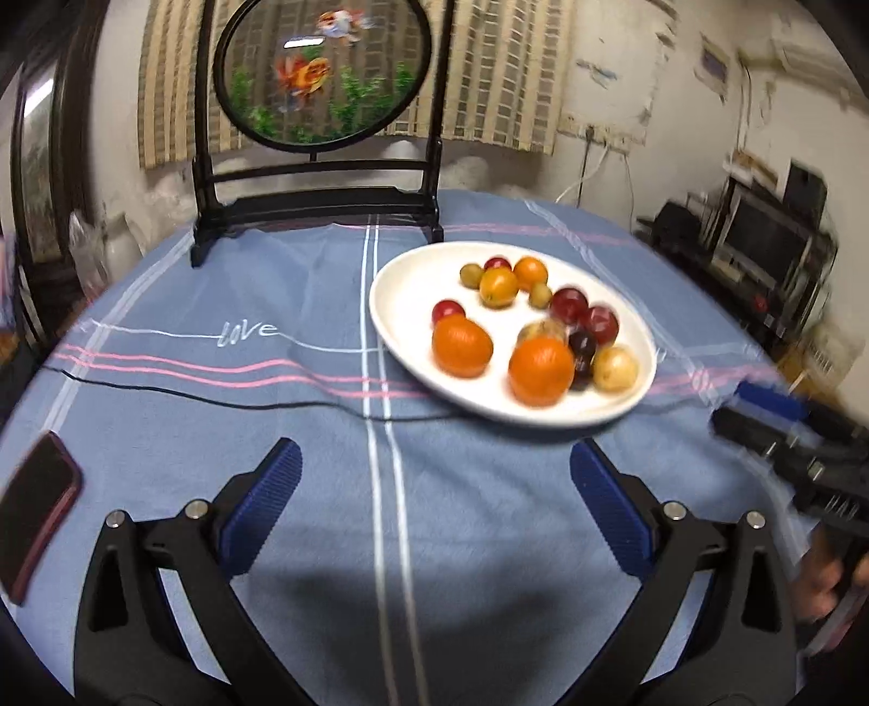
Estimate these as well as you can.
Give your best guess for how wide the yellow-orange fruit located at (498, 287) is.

~1.6 inches

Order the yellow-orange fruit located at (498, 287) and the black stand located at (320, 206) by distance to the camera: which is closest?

the yellow-orange fruit

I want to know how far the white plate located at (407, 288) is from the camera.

~12.2 inches

